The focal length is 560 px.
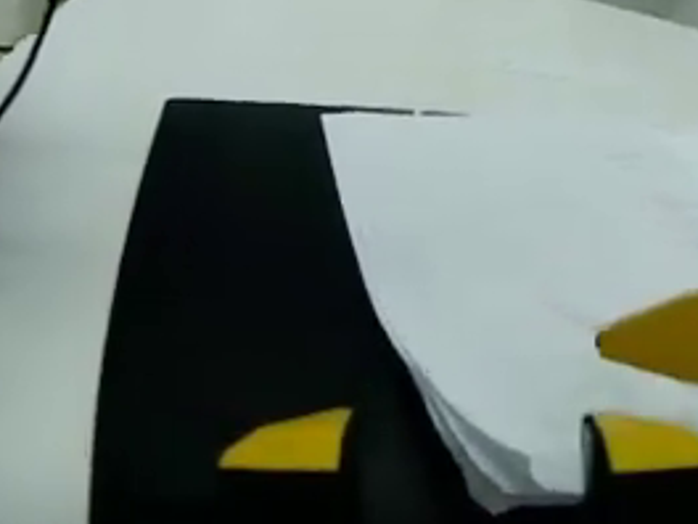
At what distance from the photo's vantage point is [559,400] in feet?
0.656

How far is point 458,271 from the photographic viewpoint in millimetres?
259

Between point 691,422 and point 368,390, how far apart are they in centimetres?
12.9

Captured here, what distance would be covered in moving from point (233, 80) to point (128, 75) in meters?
0.085

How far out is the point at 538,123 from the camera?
400 millimetres

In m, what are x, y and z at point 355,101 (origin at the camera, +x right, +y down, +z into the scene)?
(0.003, -0.119, 0.406)

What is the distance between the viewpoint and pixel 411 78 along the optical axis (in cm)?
46.4

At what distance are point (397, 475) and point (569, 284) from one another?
0.134 metres

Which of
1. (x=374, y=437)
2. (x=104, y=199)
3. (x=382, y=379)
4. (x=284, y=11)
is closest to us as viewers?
(x=374, y=437)

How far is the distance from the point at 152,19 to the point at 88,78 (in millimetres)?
156

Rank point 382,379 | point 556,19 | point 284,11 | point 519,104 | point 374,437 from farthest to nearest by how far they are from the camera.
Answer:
1. point 556,19
2. point 284,11
3. point 519,104
4. point 382,379
5. point 374,437

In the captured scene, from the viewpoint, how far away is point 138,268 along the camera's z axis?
23.7cm

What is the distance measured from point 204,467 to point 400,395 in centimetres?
7.7

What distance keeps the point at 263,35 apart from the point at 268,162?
0.244m

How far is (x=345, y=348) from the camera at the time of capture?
0.218m

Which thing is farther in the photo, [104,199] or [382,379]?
[104,199]

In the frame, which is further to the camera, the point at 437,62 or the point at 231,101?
the point at 437,62

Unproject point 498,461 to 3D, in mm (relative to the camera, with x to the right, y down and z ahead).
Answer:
(46, 68, 172)

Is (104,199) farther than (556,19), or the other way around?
(556,19)

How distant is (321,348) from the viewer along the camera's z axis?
218mm

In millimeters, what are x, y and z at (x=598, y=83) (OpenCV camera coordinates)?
(275, -196, 549)

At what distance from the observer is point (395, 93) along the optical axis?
42.9cm

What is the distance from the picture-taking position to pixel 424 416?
0.196 meters
